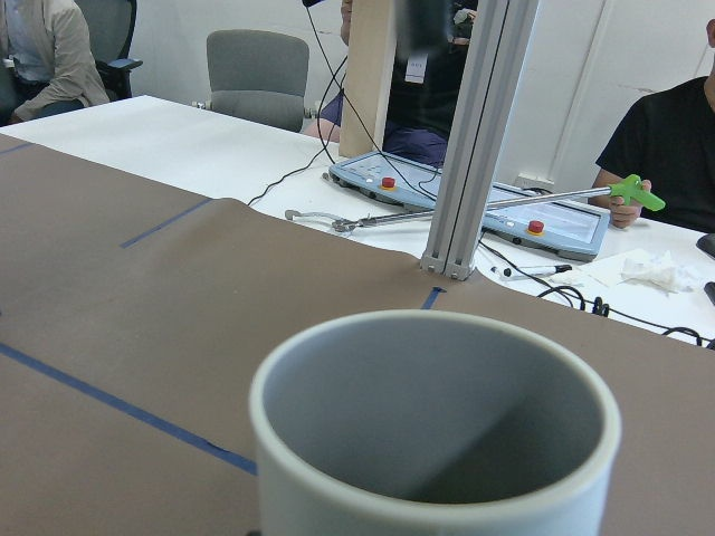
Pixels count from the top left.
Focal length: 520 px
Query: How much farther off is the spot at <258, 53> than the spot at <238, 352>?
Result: 169.7 centimetres
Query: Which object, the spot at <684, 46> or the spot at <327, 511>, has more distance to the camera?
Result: the spot at <684, 46>
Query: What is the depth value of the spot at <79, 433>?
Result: 42.8 centimetres
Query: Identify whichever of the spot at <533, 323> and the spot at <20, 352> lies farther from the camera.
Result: the spot at <533, 323>
